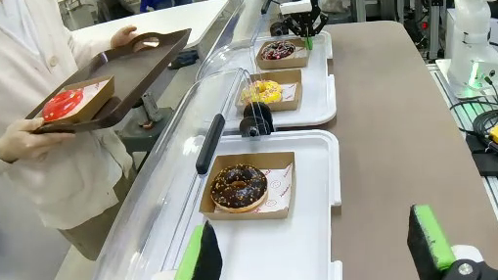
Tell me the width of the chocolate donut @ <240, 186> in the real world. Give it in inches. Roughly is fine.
About 4 in.
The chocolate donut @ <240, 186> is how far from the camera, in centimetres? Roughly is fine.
About 56 cm.
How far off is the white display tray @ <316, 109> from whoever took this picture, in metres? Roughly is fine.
About 0.73 m.
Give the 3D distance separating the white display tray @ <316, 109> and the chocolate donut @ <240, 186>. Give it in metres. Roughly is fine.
About 0.26 m.
